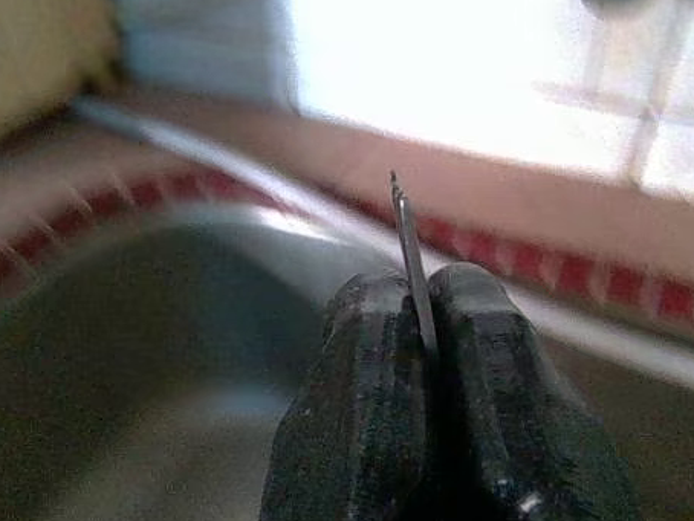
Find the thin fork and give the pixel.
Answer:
(408, 255)

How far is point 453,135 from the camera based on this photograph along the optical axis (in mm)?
327

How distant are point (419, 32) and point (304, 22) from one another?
65mm

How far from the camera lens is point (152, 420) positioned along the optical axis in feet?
1.14

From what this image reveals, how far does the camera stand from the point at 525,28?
0.920 ft

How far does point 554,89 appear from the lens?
29.0cm

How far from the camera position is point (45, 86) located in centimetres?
32.3

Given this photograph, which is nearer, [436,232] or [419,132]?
[436,232]

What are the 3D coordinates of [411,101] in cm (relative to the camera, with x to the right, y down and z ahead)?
(3.5, -8.6, 32.7)

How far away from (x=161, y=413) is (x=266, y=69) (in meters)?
0.21

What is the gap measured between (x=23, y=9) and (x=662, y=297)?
12.68 inches

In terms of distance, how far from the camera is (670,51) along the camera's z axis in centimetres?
25.9

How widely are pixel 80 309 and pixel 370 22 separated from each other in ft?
0.66

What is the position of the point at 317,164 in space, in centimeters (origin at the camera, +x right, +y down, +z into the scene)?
(-1.6, -5.0, 31.7)

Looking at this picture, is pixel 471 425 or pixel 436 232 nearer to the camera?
pixel 471 425

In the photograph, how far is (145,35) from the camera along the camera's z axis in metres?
0.38

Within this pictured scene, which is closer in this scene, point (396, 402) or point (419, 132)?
point (396, 402)

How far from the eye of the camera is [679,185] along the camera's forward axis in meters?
0.29
